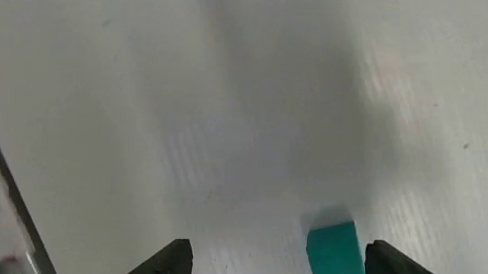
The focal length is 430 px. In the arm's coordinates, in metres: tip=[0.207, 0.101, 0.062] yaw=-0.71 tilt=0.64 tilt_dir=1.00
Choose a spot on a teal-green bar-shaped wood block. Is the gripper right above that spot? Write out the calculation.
Teal-green bar-shaped wood block: at (335, 255)
Going straight down, the gripper lands at: (293, 198)
Error right in the image ≈ 0.022 m
Error up in the image ≈ -0.026 m
Image right, in the arm's axes = (cos(yaw), sin(yaw)) = (cos(-0.71), sin(-0.71)) = (0.758, -0.652)
Image up, in the arm's axes = (-sin(yaw), cos(yaw)) = (0.652, 0.758)
Move = error right * image right + error up * image up = 0.022 * (0.758, -0.652) + (-0.026) * (0.652, 0.758) = (0.000, -0.034) m
New position = tip + move = (0.207, 0.101) + (0.000, -0.034) = (0.207, 0.067) m
Distance to move = sqrt(0.000^2 + (-0.034)^2) = 0.034 m
Lined up (within 0.02 m)? 0.034 >= 0.02, so no
